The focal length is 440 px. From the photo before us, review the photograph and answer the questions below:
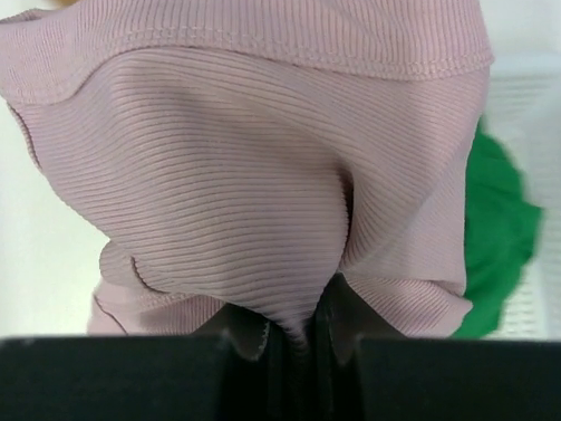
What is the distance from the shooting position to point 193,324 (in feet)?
0.375

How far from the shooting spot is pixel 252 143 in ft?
0.347

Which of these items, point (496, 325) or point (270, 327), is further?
point (496, 325)

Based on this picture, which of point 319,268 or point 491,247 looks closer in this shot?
point 319,268

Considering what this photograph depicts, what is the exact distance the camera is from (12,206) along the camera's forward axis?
1.514 feet

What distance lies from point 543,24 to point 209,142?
0.482m

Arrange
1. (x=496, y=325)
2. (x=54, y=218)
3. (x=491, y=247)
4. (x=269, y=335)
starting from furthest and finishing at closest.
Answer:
(x=54, y=218), (x=496, y=325), (x=491, y=247), (x=269, y=335)

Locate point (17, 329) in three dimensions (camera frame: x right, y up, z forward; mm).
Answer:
(-266, -121, 455)

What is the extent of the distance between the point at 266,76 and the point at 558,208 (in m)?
0.394

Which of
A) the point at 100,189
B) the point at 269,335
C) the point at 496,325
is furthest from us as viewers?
the point at 496,325

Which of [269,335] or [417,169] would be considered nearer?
[269,335]

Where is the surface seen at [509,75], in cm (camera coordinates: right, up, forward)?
(18.5, 10.9, 34.0)

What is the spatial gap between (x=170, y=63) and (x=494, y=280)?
34.4 cm

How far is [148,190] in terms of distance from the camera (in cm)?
10.2

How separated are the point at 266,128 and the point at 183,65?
2.3cm

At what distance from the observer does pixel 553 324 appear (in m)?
0.409

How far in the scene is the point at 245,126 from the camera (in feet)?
0.342

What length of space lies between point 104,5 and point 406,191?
0.285ft

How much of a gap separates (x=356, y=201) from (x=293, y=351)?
4.2 centimetres

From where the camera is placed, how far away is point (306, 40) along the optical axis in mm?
104

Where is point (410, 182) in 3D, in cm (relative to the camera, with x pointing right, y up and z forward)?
(3.6, 0.8, 11.7)

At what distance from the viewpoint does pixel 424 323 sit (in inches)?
5.49

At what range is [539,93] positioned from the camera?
1.193ft
